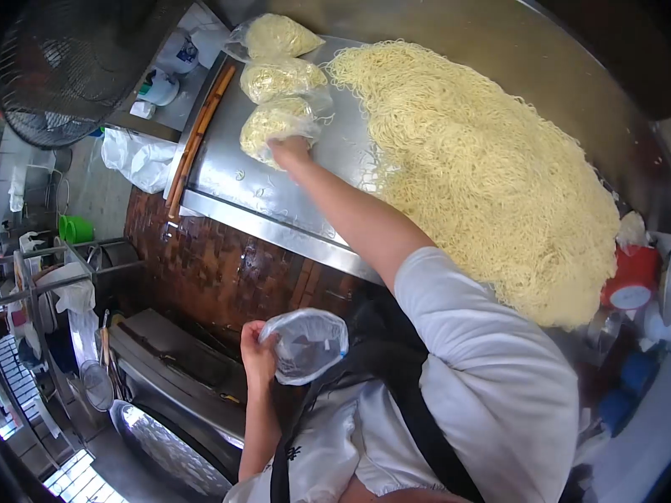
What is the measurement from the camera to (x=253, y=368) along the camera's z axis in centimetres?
42.2

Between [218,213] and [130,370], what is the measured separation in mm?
983

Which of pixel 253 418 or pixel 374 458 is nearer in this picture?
pixel 374 458

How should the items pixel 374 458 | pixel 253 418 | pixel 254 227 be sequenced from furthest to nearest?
pixel 254 227 > pixel 253 418 > pixel 374 458

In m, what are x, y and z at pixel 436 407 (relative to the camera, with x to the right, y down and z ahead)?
(0.087, 0.132, 0.179)

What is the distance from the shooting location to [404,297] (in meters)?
0.309

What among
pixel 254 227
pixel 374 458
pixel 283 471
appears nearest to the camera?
pixel 374 458

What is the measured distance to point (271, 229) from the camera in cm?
63.1

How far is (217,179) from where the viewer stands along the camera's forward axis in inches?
25.47

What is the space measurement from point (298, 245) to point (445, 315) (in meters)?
0.442

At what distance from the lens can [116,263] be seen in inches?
67.54

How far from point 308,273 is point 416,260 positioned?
1230 mm

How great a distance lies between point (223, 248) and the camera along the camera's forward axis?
1.548m

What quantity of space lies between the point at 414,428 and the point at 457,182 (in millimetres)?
461

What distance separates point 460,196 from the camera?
19.62 inches

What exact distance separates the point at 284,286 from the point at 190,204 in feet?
3.172

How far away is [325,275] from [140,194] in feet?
5.106

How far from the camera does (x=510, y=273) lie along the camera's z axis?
542mm

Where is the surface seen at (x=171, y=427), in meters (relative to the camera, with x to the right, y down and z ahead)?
(-0.804, 0.865, 0.858)

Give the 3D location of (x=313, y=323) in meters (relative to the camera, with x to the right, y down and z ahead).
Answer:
(-0.042, 0.140, 0.489)

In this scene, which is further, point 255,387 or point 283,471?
point 255,387

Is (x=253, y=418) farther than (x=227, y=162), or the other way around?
(x=227, y=162)

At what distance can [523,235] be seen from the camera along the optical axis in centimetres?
50.7
